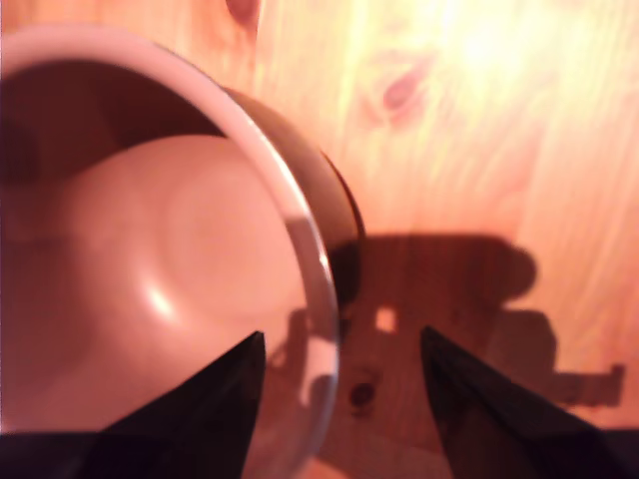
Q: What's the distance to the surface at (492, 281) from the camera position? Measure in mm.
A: I'd estimate 223 mm.
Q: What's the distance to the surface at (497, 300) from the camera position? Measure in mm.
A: I'd estimate 224 mm.
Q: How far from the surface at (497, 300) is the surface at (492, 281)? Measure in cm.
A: It comes to 1.0 cm.
